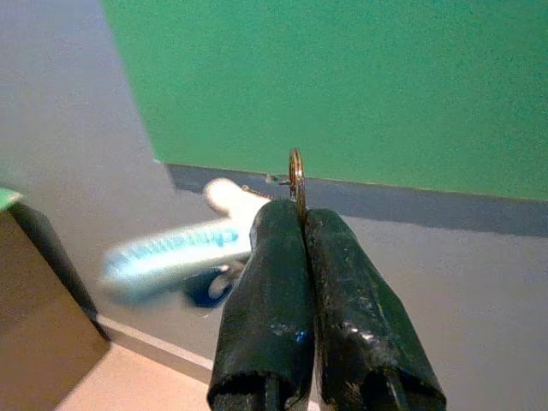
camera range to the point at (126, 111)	40.7 cm
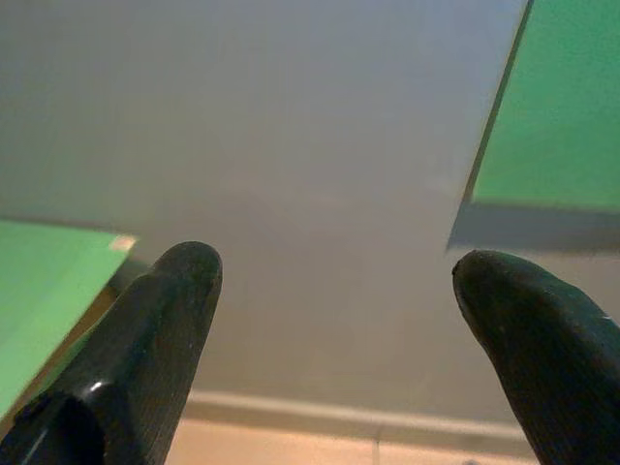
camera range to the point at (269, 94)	37.5 cm
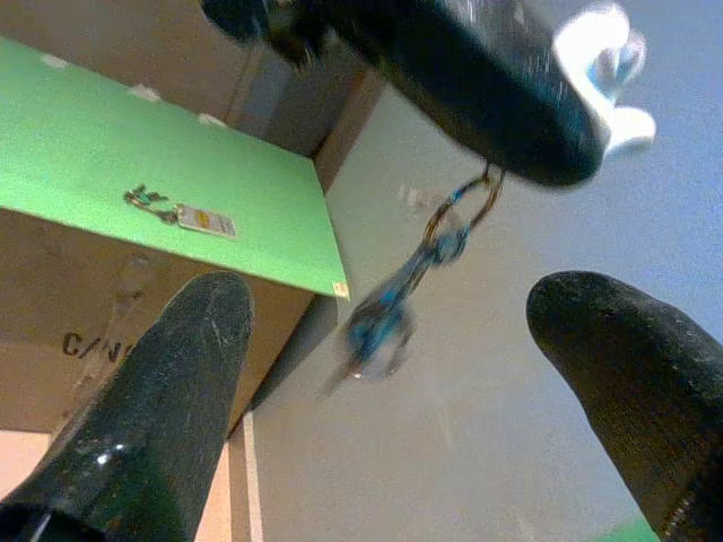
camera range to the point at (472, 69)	10.6 cm
